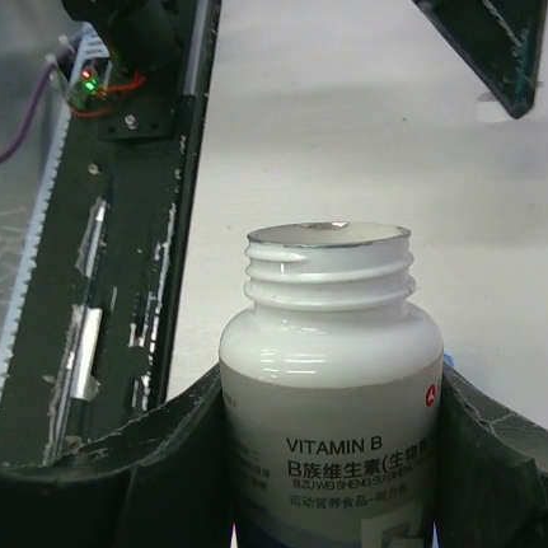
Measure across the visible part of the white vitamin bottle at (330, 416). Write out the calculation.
Physical span ≈ 4.4 cm
Edges: (228, 416), (436, 416)
Apparent span = 436 - 228 = 208 px
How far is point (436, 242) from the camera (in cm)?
36.7
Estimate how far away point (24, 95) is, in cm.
47.2
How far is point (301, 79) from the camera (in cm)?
44.1
